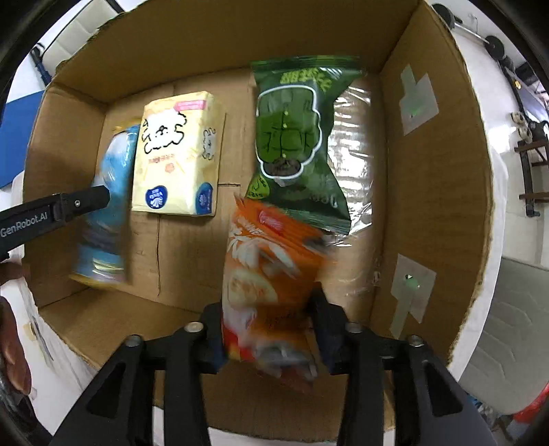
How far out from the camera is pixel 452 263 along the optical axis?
7.6 cm

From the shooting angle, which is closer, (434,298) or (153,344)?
(153,344)

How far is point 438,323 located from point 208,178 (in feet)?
0.569

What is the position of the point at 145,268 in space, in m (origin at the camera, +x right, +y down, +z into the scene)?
(-0.128, 0.035, 0.179)

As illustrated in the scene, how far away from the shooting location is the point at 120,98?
155 millimetres

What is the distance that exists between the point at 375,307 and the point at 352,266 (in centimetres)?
4.5

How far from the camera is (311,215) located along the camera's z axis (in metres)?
0.143

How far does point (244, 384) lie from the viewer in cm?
11.2

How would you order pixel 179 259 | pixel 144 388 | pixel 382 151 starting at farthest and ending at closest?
1. pixel 179 259
2. pixel 382 151
3. pixel 144 388

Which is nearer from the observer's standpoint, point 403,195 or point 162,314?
point 403,195

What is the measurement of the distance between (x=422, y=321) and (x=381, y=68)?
202mm

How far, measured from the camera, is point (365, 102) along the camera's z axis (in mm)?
145

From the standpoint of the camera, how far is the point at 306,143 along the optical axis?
0.129m

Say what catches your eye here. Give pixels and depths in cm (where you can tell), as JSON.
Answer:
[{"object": "yellow tissue pack", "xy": [178, 158]}, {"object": "open cardboard box", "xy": [436, 191], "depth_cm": 9.1}, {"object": "green snack bag", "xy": [292, 144], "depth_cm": 13.1}, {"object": "blurred orange snack bag", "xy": [268, 281], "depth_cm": 7.4}, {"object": "clear plastic wrapper", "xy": [353, 164]}]

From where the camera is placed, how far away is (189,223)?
172mm

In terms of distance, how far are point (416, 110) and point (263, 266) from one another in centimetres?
13.6

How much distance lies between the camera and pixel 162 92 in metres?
0.154

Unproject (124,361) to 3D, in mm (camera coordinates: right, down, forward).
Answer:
(-52, 45, 49)
